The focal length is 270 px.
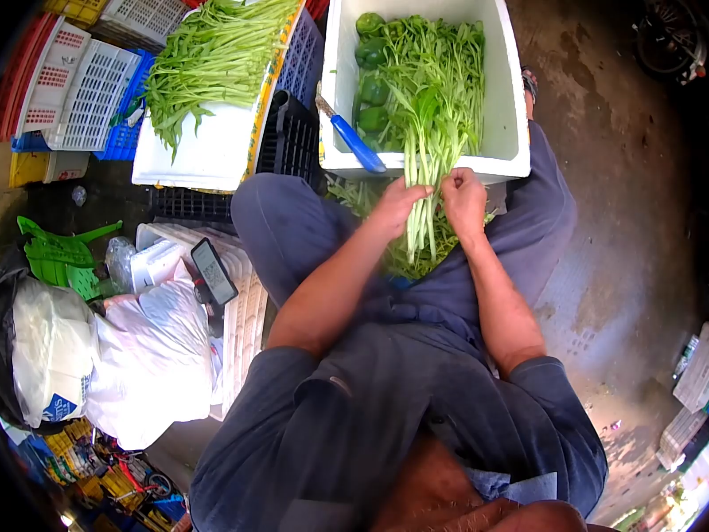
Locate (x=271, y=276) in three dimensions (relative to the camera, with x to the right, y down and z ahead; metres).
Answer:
(-0.141, 0.018, 0.445)

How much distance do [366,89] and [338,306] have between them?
0.611m

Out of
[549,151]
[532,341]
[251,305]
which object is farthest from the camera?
[251,305]

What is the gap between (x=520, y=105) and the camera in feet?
1.387

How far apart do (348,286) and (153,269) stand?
2.076 feet

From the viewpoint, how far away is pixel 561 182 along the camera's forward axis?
16.56 inches

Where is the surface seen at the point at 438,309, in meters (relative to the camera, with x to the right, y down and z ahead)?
(0.139, 0.074, 0.437)

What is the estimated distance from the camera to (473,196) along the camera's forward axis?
15.55 inches

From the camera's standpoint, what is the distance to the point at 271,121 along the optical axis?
53.7cm

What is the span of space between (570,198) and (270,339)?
58.5cm

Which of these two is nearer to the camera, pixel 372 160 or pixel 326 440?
pixel 326 440

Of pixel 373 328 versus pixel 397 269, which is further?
pixel 397 269

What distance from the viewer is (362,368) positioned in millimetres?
286

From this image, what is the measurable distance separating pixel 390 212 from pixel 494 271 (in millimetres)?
198

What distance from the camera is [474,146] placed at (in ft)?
2.181

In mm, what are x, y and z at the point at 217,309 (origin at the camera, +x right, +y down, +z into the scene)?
(-414, 132, 738)

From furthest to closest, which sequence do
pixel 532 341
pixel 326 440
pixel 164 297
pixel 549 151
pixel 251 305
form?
1. pixel 251 305
2. pixel 164 297
3. pixel 549 151
4. pixel 532 341
5. pixel 326 440

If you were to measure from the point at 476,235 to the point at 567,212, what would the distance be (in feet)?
0.687

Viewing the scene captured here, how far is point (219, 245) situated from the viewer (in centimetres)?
71.6

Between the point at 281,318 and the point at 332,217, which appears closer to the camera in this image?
the point at 281,318

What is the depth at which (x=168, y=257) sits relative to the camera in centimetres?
65.8

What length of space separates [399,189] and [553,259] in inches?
13.04

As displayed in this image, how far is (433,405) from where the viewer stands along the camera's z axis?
0.223 m
